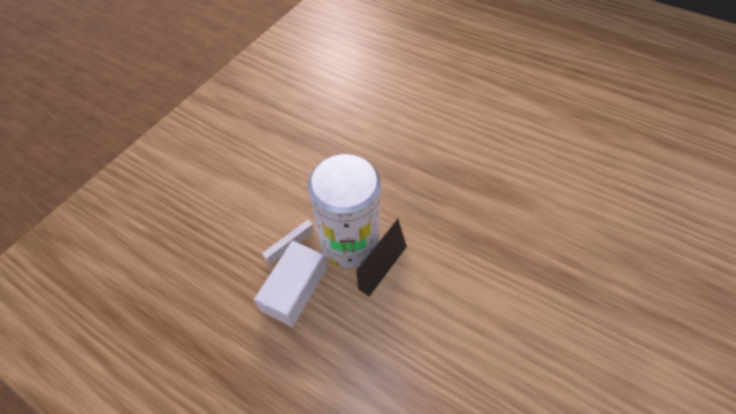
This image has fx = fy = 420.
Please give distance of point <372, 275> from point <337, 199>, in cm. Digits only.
10.8
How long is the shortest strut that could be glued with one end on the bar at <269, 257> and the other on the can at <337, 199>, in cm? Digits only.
1.2
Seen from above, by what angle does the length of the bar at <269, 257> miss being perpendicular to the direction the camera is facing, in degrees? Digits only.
42
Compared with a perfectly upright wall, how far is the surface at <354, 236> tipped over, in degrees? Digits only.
0
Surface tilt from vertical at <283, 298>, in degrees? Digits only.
90
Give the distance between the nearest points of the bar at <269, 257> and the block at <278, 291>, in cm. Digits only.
1.1
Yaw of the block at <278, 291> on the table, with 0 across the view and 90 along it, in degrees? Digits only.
64
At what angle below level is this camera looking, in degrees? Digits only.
57
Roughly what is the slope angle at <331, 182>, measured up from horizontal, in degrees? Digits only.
0
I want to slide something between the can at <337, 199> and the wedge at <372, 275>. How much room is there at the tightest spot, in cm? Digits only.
0.7
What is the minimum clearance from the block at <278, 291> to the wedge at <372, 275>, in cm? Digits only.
4.1
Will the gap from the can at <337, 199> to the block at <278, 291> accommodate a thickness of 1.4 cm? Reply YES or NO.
NO
